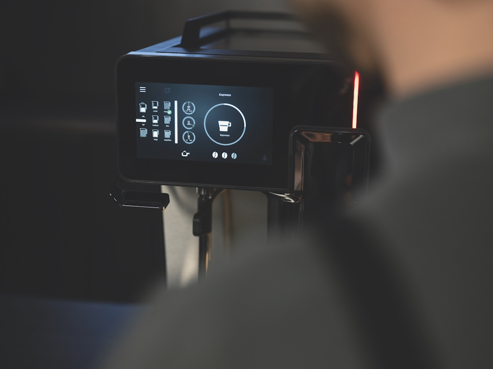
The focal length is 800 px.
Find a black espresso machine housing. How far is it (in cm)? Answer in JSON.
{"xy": [231, 104], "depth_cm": 103.3}
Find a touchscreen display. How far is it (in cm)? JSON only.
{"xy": [204, 122], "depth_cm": 104.8}
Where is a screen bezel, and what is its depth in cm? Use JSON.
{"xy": [204, 76], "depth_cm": 103.0}
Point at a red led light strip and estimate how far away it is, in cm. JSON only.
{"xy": [355, 99], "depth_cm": 102.8}
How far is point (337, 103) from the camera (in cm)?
102.9
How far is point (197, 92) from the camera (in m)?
1.037
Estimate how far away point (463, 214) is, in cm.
52.6
